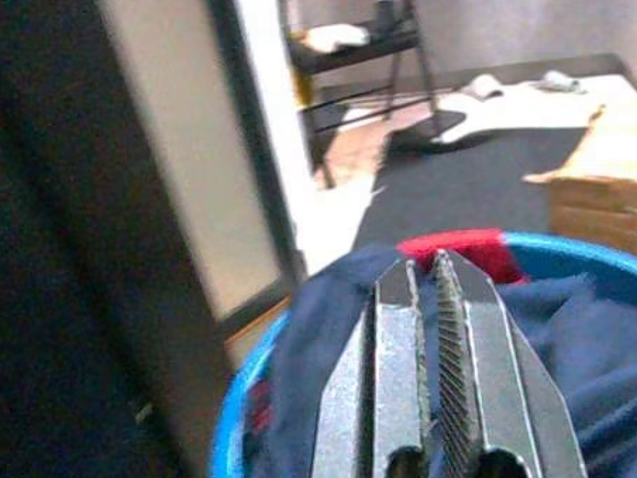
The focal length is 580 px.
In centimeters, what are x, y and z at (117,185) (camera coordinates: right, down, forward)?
(-11.0, -3.0, 32.5)

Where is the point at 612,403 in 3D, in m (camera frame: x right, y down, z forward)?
(0.120, 0.067, 0.233)

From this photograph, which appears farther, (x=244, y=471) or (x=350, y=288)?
(x=350, y=288)

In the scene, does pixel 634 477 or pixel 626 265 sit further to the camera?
pixel 626 265

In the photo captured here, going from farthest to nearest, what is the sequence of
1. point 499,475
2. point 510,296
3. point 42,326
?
point 510,296 > point 42,326 > point 499,475

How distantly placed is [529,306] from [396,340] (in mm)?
285

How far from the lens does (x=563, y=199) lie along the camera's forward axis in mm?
1172

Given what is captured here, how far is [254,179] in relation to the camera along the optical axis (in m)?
1.182

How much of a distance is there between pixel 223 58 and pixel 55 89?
82.3 cm

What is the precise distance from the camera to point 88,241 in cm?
29.4

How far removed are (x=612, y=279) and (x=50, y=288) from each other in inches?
13.29

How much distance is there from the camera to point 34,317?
0.830 ft

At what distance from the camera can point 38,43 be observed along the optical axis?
0.891ft

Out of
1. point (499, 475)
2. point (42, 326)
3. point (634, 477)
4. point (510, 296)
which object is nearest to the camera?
point (499, 475)

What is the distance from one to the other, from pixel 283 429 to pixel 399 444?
0.260m

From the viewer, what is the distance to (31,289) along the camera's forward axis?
25.3 centimetres

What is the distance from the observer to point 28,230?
0.253m

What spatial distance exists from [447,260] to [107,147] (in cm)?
26.0

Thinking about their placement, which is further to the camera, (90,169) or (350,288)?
(350,288)

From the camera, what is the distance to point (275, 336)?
1.196 ft

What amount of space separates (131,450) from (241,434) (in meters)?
0.057

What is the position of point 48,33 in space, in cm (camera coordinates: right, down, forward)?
(-12.9, -9.9, 27.9)

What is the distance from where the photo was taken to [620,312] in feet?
0.971
